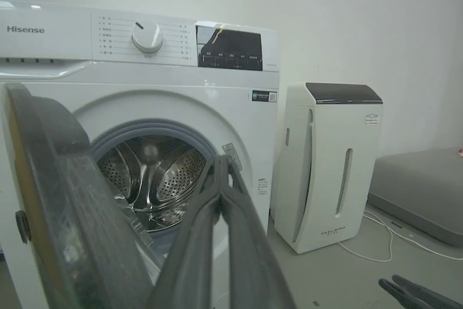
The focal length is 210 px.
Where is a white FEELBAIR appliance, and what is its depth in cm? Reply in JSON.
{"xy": [332, 119], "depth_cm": 77.2}
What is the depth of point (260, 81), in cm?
48.6
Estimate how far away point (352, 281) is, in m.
0.833
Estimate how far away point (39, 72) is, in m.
0.354
